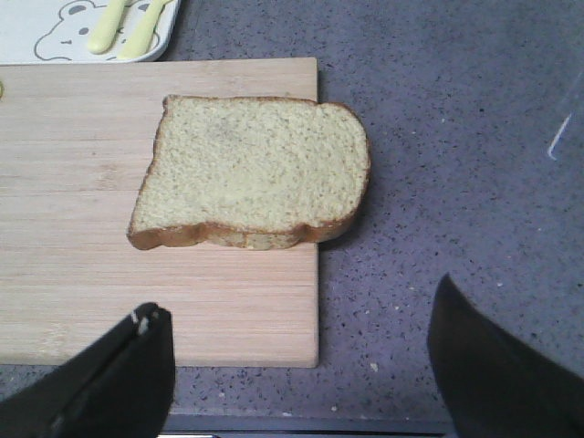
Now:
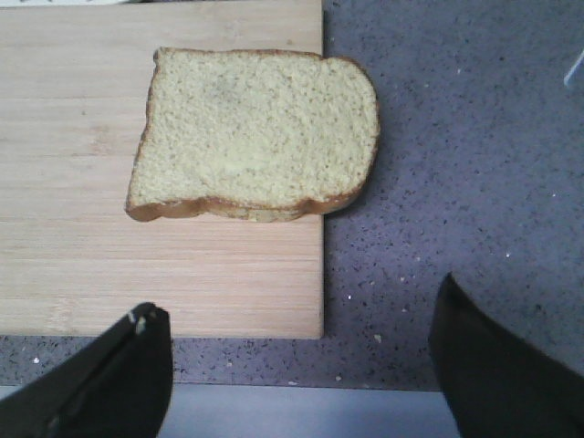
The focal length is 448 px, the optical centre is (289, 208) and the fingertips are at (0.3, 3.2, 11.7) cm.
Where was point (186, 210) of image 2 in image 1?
[186, 237]
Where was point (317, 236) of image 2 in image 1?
[311, 263]
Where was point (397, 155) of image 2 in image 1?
[388, 193]
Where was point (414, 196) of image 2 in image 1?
[406, 230]
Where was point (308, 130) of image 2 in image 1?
[304, 163]
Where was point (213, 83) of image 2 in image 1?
[217, 124]
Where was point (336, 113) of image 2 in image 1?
[329, 149]
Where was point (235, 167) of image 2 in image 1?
[235, 196]
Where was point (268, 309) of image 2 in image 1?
[263, 333]
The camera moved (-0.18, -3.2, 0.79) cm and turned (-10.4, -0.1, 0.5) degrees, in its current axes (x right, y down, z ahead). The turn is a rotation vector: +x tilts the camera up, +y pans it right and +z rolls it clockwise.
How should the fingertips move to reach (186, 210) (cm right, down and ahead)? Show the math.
Same point in image 1: (186, 237)
Lens distortion: small
Without the rotation = (186, 237) rotated by (10.4, 0.1, -0.5) degrees = (186, 156)
Parallax in y = 156 - 210 = -54 px
Pixels from centre = 156 - 208 = -52 px
Depth = (focal length * move down - pixels from centre * move ahead) / parallax = (448 * (-3.2) - (-52) * 0.79) / (-54) = (-1433.6 - (-41.08)) / (-54) = -1392.52 / (-54) = 25.8 cm
Right of the camera = (x - centre x) * depth / focal length = (186 - 289) * 25.8 / 448 = -5.9 cm
Down from the camera = (y - centre y) * depth / focal length = (210 - 208) * 25.8 / 448 = 0.1 cm
From the fingertips = (right, down, depth) - fingertips = (-5.9, 0.1, 25.8) - (0.3, 3.2, 11.7) = (-6.2, -3.1, 14.1) cm
Between the fingers? no
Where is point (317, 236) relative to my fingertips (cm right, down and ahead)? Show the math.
Same point in image 1: (311, 263)
Lens distortion: small
Without the rotation = (311, 263) rotated by (10.4, 0.1, -0.5) degrees = (312, 181)
Parallax in y = 181 - 236 = -55 px
Pixels from centre = 181 - 208 = -27 px
Depth = (focal length * move down - pixels from centre * move ahead) / parallax = (448 * (-3.2) - (-27) * 0.79) / (-55) = (-1433.6 - (-21.33)) / (-55) = -1412.27 / (-55) = 25.7 cm
Right of the camera = (x - centre x) * depth / focal length = (317 - 289) * 25.7 / 448 = 1.6 cm
Down from the camera = (y - centre y) * depth / focal length = (236 - 208) * 25.7 / 448 = 1.6 cm
From the fingertips = (right, down, depth) - fingertips = (1.6, 1.6, 25.7) - (0.3, 3.2, 11.7) = (1.3, -1.6, 14.0) cm
Between the fingers? no
